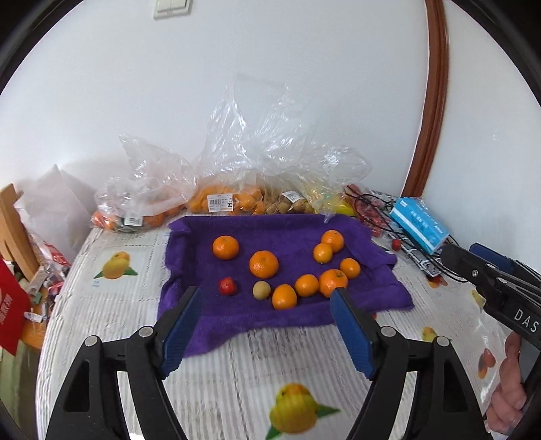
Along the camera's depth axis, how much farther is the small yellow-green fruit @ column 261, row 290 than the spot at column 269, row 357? approx. 0.053 m
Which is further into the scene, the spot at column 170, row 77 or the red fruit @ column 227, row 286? the spot at column 170, row 77
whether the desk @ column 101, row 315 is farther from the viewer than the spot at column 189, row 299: yes
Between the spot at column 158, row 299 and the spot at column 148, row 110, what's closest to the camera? the spot at column 158, row 299
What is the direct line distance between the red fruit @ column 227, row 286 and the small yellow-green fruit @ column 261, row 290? approx. 0.045 m
